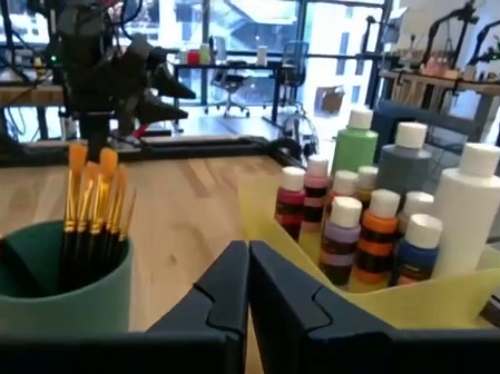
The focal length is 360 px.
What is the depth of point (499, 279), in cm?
32.0
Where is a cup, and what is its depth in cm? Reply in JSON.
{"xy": [85, 312], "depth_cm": 18.5}
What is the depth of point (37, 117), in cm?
227.8
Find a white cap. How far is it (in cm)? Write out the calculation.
Location: (424, 229)
Edges: (420, 248), (428, 215)
Size in pixels = sqrt((428 - 420)**2 + (248 - 215)**2) = 34 px
True size ~ 2.9 cm
Depth = focal length * true size / size in pixels = 360 * 2.9 / 34 = 30.7 cm
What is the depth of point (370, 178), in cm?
43.4
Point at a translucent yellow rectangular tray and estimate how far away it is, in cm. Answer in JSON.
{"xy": [437, 304], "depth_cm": 31.0}
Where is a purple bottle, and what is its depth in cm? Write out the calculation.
Location: (342, 228)
Edges: (323, 236), (357, 244)
Size in pixels = sqrt((357 - 323)**2 + (244 - 236)**2) = 35 px
True size ~ 3.5 cm
Depth = focal length * true size / size in pixels = 360 * 3.5 / 35 = 36.0 cm
